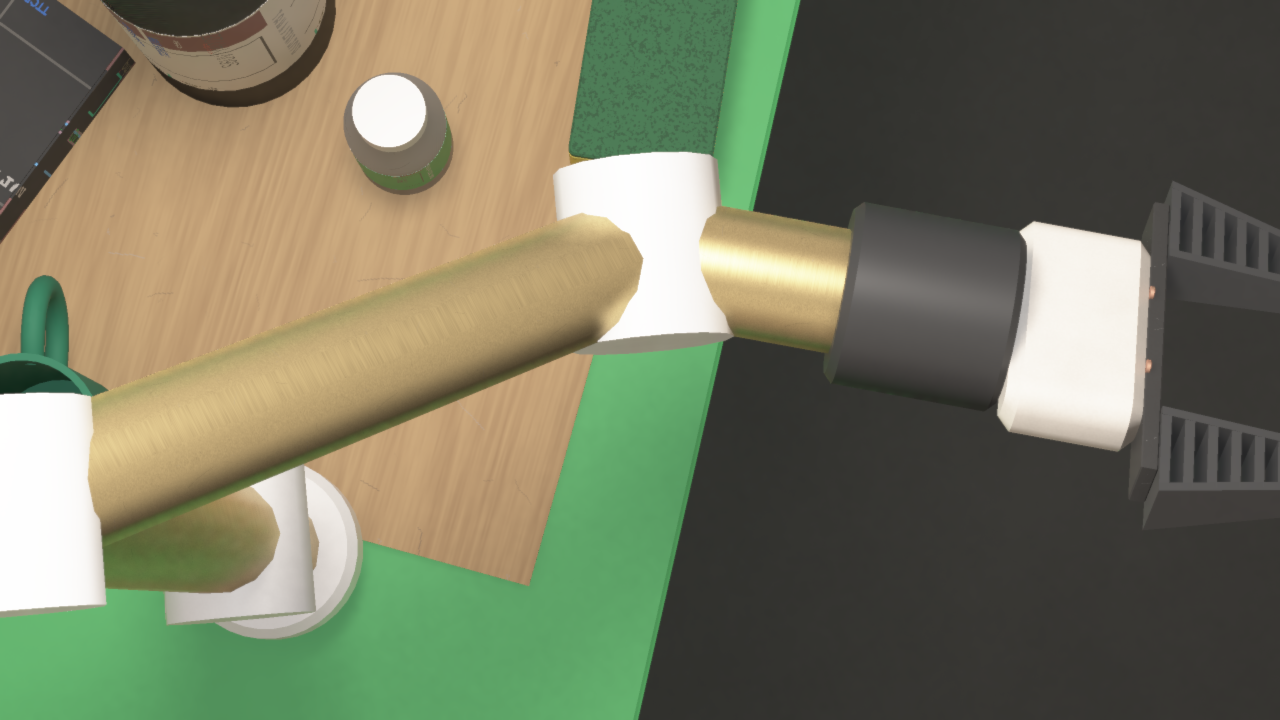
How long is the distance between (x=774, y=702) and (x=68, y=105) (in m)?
0.916

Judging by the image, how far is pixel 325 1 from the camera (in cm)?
133.6

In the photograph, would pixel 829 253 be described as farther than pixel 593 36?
No

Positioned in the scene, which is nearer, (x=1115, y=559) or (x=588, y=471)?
(x=588, y=471)

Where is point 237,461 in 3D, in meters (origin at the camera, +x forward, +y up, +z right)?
(0.972, -0.031, -0.125)

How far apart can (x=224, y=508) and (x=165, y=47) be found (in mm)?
223

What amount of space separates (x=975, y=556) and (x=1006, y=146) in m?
0.283

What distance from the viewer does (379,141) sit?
128.3cm

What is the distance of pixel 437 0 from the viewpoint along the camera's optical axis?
54.29 inches

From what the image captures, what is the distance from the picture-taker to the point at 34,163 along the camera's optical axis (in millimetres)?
1339

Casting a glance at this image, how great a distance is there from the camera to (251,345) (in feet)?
3.251

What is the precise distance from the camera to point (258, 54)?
1.284 metres

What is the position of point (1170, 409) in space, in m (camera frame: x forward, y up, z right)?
(1.072, -0.017, 0.181)

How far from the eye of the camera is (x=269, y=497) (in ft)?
3.921

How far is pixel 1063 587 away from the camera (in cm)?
213.0

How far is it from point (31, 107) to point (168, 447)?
42.7 centimetres
